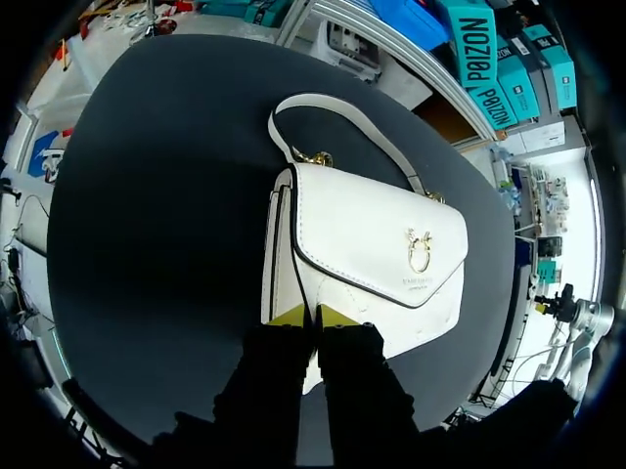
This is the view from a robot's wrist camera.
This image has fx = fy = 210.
Query: Please report the distance between the lens and the point at (402, 170). Reply in plain English.
Result: Roughly 220 millimetres from the viewpoint.
Query: Say whether the point at (476, 235) sits closer to the lens than the point at (192, 315) does. Return a boolean.
Result: False
Query: What depth does the camera see the point at (308, 393) at? Reply in plain English.
Result: It's about 155 millimetres away.
Query: I want to know how far the point at (263, 93) is from the point at (308, 393). Reply in plain English.
Result: It's about 286 millimetres.
Query: Is the point at (198, 362) more remote from the camera than the point at (414, 190)? Return a boolean.
Result: False
Query: How far is the point at (414, 190) to the point at (192, 315)? Reply in plain English.
Result: It comes to 259 millimetres.
Query: The point at (476, 235) from the point at (198, 362), distance? Reply in plain English.
Result: Close to 469 millimetres.
